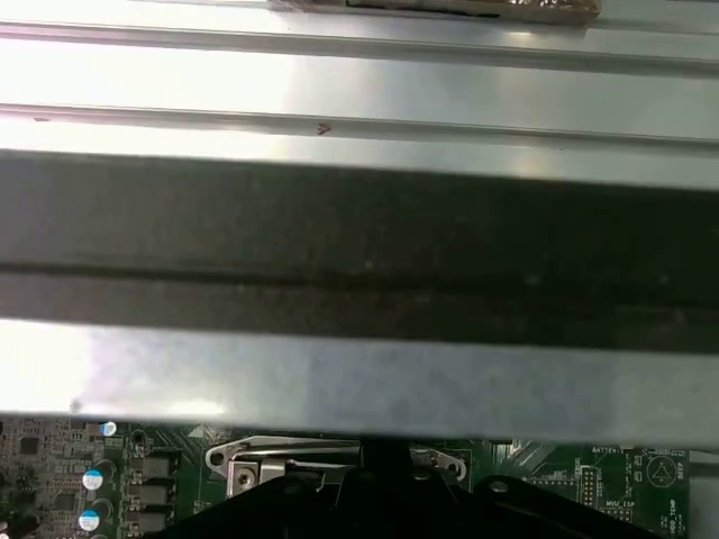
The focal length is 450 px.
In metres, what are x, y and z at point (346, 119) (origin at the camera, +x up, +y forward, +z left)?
(0.074, 0.214, 0.005)

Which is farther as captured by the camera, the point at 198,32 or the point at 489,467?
the point at 198,32

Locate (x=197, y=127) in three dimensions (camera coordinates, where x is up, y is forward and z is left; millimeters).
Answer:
(70, 212, 76)

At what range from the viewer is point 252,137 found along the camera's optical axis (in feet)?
0.696

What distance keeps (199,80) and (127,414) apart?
0.215m

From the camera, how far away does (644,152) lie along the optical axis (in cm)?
21.5

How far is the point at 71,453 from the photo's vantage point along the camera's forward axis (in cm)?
17.4

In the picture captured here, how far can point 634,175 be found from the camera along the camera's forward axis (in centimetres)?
21.2

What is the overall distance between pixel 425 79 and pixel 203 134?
0.109m

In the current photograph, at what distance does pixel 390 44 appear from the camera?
8.42 inches

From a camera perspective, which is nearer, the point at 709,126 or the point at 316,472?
the point at 316,472

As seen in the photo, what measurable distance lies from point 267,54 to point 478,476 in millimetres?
210

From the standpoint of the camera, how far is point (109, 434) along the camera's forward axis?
0.568ft

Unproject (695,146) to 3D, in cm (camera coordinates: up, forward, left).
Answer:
(6.3, 21.6, -16.7)

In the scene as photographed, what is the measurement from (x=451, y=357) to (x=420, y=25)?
8.82 inches

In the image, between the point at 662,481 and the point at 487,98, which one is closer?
the point at 662,481

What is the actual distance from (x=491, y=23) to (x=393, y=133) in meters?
0.074

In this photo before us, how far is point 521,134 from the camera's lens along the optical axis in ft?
0.704

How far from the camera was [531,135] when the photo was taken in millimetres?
214

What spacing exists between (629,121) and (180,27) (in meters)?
0.222

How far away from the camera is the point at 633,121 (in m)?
0.216
